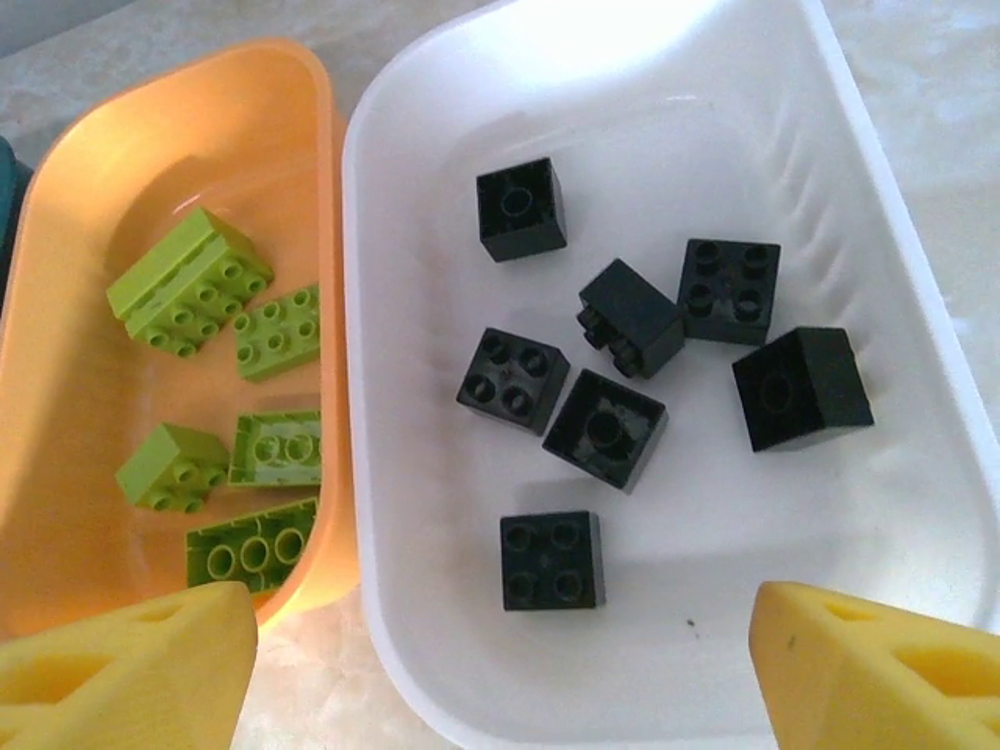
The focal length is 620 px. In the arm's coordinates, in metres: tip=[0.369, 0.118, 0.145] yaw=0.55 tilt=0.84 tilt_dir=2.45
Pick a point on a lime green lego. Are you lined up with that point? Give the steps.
Lime green lego: pixel (203, 272)
Where the gripper would land if lowered vertically: (630, 600)
Error right in the picture ≈ -0.175 m
Error up in the picture ≈ 0.139 m
Picture right, in the arm's axes = (cos(yaw), sin(yaw)) = (cos(0.55), sin(0.55)) = (0.853, 0.523)
Picture up, in the arm's axes = (-sin(yaw), cos(yaw)) = (-0.523, 0.853)
Move = error right * picture right + error up * picture up = -0.175 * (0.853, 0.523) + 0.139 * (-0.523, 0.853) = (-0.222, 0.027) m
New position = tip + move = (0.369, 0.118) + (-0.222, 0.027) = (0.147, 0.145) m
Length of the move = sqrt((-0.222)^2 + 0.027^2) = 0.224 m
Lined up (within 0.02 m)? 0.224 >= 0.02, so no
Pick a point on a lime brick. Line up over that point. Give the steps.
Lime brick: pixel (278, 332)
Where the gripper would land if lowered vertically: (630, 600)
Error right in the picture ≈ -0.146 m
Error up in the picture ≈ 0.113 m
Picture right, in the arm's axes = (cos(yaw), sin(yaw)) = (cos(0.55), sin(0.55)) = (0.853, 0.523)
Picture up, in the arm's axes = (-sin(yaw), cos(yaw)) = (-0.523, 0.853)
Move = error right * picture right + error up * picture up = -0.146 * (0.853, 0.523) + 0.113 * (-0.523, 0.853) = (-0.184, 0.020) m
New position = tip + move = (0.369, 0.118) + (-0.184, 0.020) = (0.185, 0.138) m
Length of the move = sqrt((-0.184)^2 + 0.020^2) = 0.185 m
Lined up already (within 0.02 m)? 0.185 >= 0.02, so no
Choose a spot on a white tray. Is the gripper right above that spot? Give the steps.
White tray: pixel (707, 117)
Where the gripper would land if lowered vertically: (630, 600)
Error right in the picture ≈ 0.044 m
Error up in the picture ≈ 0.185 m
Picture right, in the arm's axes = (cos(yaw), sin(yaw)) = (cos(0.55), sin(0.55)) = (0.853, 0.523)
Picture up, in the arm's axes = (-sin(yaw), cos(yaw)) = (-0.523, 0.853)
Move = error right * picture right + error up * picture up = 0.044 * (0.853, 0.523) + 0.185 * (-0.523, 0.853) = (-0.059, 0.181) m
New position = tip + move = (0.369, 0.118) + (-0.059, 0.181) = (0.310, 0.299) m
Length of the move = sqrt((-0.059)^2 + 0.181^2) = 0.190 m
Lined up (within 0.02 m)? 0.190 >= 0.02, so no
